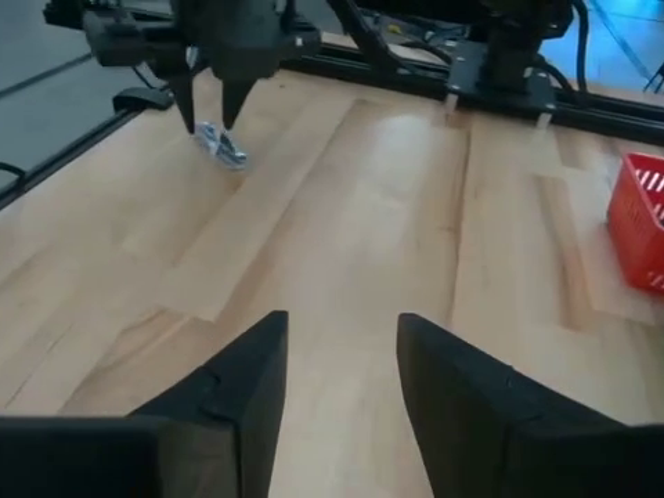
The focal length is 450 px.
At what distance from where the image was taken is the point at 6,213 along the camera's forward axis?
0.316m

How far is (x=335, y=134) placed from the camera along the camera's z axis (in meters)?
0.461

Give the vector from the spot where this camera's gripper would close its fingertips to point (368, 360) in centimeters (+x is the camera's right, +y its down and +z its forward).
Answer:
(1.6, 4.5, 15.0)

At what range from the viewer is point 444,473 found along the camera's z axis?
0.079 meters

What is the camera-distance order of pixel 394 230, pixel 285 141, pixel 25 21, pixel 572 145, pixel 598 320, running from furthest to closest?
pixel 25 21 > pixel 572 145 > pixel 285 141 > pixel 394 230 > pixel 598 320

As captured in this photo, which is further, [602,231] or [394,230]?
[602,231]

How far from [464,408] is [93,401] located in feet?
0.691

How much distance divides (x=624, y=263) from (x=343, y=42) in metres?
0.448

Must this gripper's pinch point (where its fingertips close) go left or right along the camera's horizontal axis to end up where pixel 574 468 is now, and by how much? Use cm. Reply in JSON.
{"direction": "right", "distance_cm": 2.1}

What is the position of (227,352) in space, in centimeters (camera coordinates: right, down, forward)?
(-1.9, 1.8, 8.0)

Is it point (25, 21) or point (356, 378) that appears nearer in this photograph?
point (356, 378)

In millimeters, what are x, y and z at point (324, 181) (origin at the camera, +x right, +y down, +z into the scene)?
(-7, -58, 392)

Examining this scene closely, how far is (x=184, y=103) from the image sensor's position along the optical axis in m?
0.372

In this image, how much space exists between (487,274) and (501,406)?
277 millimetres

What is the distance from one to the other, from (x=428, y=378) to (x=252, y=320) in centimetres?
19.7

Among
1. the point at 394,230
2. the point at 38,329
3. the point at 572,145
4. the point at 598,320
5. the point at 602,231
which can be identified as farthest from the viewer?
the point at 572,145

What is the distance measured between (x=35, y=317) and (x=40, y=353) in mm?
28

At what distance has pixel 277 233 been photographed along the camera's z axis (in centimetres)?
33.4

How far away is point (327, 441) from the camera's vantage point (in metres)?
0.220

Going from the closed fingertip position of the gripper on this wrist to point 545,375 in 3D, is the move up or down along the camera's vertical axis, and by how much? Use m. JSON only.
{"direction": "down", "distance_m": 0.055}

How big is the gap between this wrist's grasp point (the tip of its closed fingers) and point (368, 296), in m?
0.188

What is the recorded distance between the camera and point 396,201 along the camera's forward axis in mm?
383

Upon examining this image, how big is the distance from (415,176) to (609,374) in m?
0.220

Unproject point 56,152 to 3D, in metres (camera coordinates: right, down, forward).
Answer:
(-0.241, -0.084, 0.379)

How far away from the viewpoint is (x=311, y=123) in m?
0.474

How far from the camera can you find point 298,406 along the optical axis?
232mm

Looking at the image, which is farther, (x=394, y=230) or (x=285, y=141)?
(x=285, y=141)
